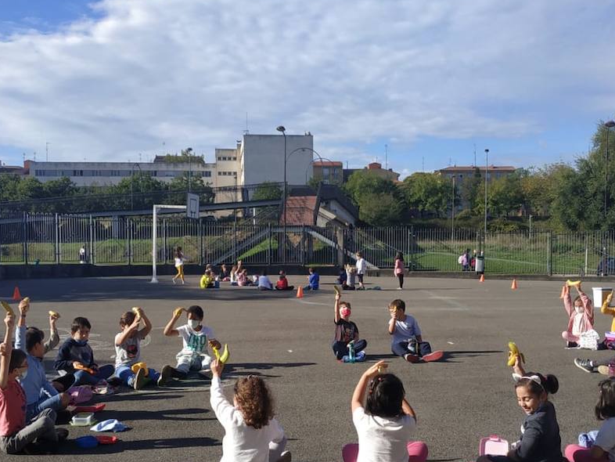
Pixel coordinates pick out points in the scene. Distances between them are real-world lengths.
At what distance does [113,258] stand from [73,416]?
31181mm

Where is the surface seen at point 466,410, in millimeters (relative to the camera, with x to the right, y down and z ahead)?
(1857, 2094, 8588)

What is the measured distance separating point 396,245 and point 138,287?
1738cm

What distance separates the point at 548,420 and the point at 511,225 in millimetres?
69958

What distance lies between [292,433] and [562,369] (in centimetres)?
548

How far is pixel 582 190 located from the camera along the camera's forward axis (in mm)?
49338

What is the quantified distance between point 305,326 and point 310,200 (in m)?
36.1

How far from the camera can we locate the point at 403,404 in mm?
5825

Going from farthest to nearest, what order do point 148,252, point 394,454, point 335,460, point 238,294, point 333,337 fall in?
point 148,252, point 238,294, point 333,337, point 335,460, point 394,454

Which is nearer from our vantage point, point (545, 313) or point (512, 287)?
point (545, 313)

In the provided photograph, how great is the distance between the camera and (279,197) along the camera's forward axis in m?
61.0

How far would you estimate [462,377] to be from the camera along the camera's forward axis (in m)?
10.6

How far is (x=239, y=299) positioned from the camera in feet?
80.6

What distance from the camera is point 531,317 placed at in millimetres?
18892

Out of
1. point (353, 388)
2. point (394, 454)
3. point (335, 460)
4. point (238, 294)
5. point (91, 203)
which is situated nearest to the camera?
point (394, 454)

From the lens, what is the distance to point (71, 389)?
30.1ft

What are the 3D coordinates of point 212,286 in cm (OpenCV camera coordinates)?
(-379, 225, 3010)

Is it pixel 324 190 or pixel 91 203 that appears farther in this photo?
pixel 91 203

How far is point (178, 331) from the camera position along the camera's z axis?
11041mm

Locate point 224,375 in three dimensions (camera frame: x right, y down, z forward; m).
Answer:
(-1.22, 2.14, 11.05)

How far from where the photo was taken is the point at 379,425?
555 cm

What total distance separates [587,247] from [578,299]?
26.6 m
